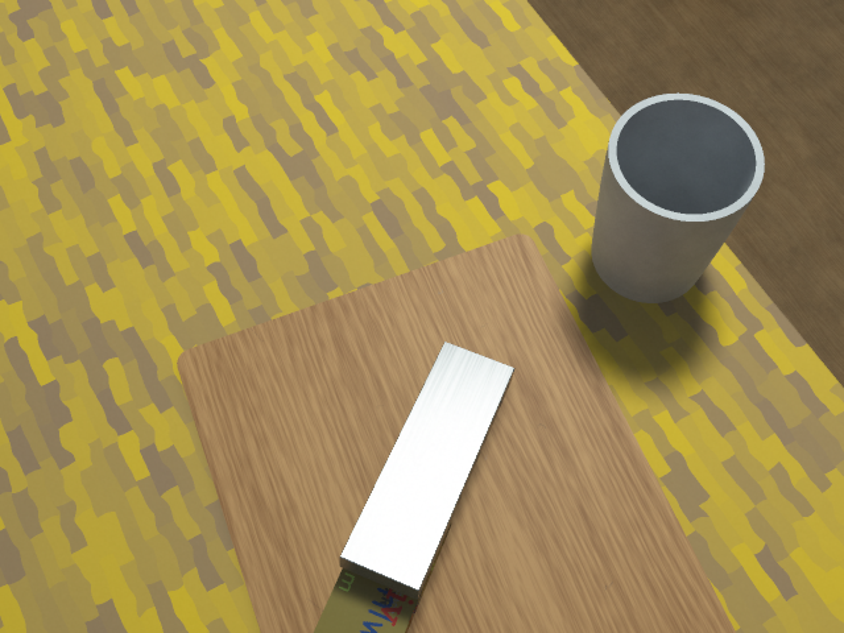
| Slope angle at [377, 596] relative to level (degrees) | 0 |
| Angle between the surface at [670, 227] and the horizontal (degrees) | 89 |
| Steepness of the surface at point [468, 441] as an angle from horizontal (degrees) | 9 |
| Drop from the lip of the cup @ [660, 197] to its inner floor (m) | 0.106 |
